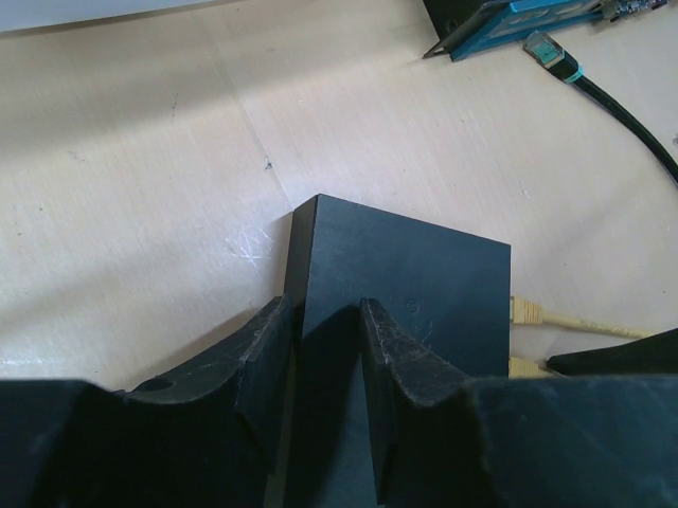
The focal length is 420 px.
Please tell me the depth of point (470,300) as seen from the camera. Use centimeters.
About 16.9 centimetres.
Now find how far point (343,328) is from point (358,441). Use centimeters.
About 3.8 centimetres.
Does point (343,471) fall at a range of less than 32 centimetres from the camera? Reply YES or NO.
YES.
I'm trying to figure out if point (343,328) or point (220,490) is closer to the camera. Which?
Point (220,490).
